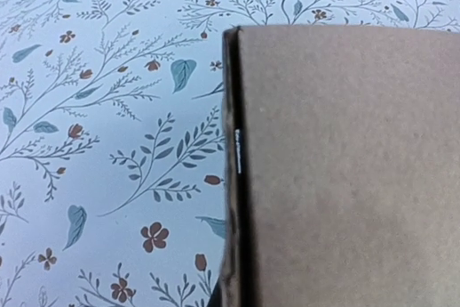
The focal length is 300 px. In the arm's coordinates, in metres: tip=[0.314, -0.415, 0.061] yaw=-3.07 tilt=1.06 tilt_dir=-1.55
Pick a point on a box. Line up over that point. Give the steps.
Box: at (379, 176)
Where the gripper would land: (248, 271)
Error right in the image ≈ 0.015 m
Error up in the image ≈ 0.007 m
Image right, in the arm's axes = (cos(yaw), sin(yaw)) = (cos(-3.07), sin(-3.07)) = (-0.997, -0.072)
Image up, in the arm's axes = (-sin(yaw), cos(yaw)) = (0.072, -0.997)
Move = error right × image right + error up × image up = 0.015 × (-0.997, -0.072) + 0.007 × (0.072, -0.997) = (-0.014, -0.008) m
Target = tip + move = (0.314, -0.415) + (-0.014, -0.008) = (0.300, -0.423) m
Length of the move = √((-0.014)² + (-0.008)²) = 0.016 m
Lined up before the move (within 0.02 m)? 0.016 < 0.02, so yes
